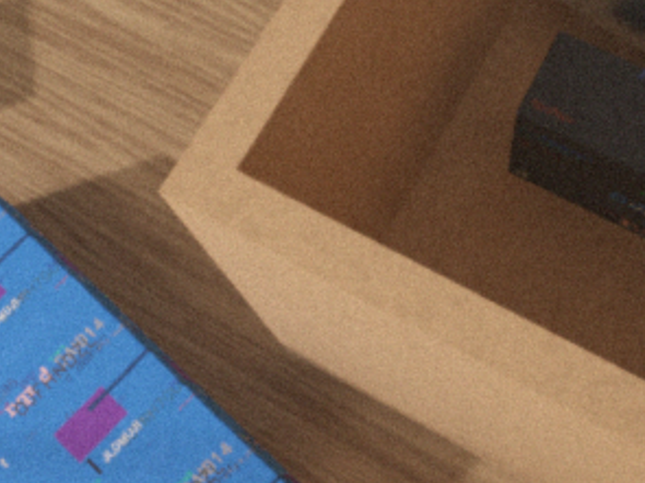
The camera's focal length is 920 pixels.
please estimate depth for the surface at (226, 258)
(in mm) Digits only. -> 258
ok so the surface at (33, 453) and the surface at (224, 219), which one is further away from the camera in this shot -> surface at (33, 453)
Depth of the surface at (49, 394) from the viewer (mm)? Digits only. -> 376
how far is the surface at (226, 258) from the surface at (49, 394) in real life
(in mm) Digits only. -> 153
